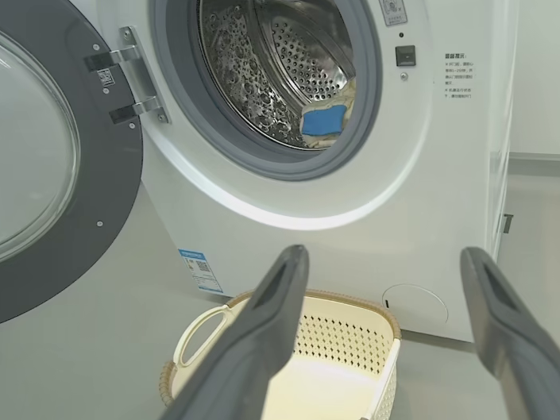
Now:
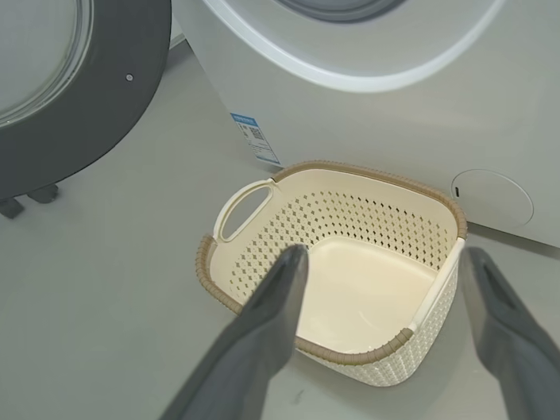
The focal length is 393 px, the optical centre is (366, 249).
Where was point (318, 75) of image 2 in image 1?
[269, 218]
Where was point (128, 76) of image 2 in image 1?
[99, 222]
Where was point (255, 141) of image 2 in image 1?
[200, 273]
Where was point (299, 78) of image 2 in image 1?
[253, 220]
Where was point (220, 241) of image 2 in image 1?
[179, 366]
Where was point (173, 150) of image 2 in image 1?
[109, 284]
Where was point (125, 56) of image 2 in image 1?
[102, 206]
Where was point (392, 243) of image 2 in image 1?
[336, 353]
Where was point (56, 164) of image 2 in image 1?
[22, 300]
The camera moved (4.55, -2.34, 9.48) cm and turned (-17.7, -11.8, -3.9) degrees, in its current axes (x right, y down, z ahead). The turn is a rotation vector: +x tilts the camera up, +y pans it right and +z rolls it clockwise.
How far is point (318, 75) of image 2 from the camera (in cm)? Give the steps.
Same point in image 1: (269, 218)
Lens distortion: small
With the camera's turn undone = (269, 218) rotated by (17.7, 11.8, 3.9) degrees = (355, 87)
Disparity in x = 355 - 318 = 37 px
Pixels from centre = 355 - 366 = -11 px
Depth = (focal length * move right - pixels from centre * move ahead) / disparity = (393 * 4.55 - (-11) * 9.48) / 37 = (1788.15 - (-104.28)) / 37 = 1892.43 / 37 = 51.1 cm
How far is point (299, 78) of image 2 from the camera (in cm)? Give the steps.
Same point in image 1: (253, 220)
Lens distortion: small
With the camera's turn undone = (253, 220) rotated by (17.7, 11.8, 3.9) degrees = (339, 89)
Disparity in x = 339 - 299 = 40 px
Pixels from centre = 339 - 366 = -27 px
Depth = (focal length * move right - pixels from centre * move ahead) / disparity = (393 * 4.55 - (-27) * 9.48) / 40 = (1788.15 - (-255.96)) / 40 = 2044.11 / 40 = 51.1 cm
